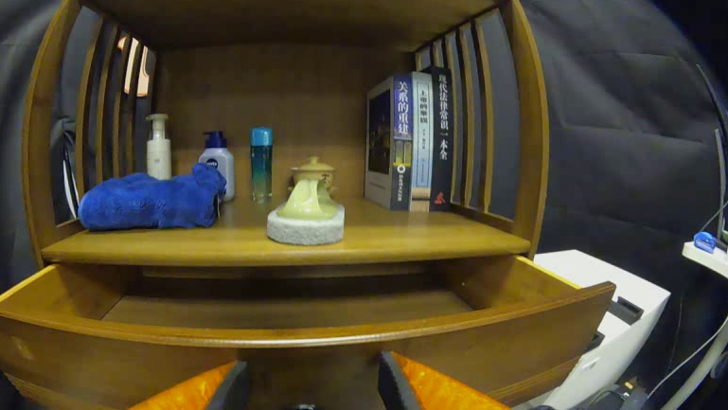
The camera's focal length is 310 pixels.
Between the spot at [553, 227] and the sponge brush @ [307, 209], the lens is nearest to the sponge brush @ [307, 209].
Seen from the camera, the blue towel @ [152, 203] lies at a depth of 0.281 meters.
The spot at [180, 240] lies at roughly 0.266 meters from the camera.
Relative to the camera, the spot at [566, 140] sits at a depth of 1.040 meters.
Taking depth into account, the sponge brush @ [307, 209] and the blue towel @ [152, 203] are 0.175 meters apart.
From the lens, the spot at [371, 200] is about 0.584 meters away.
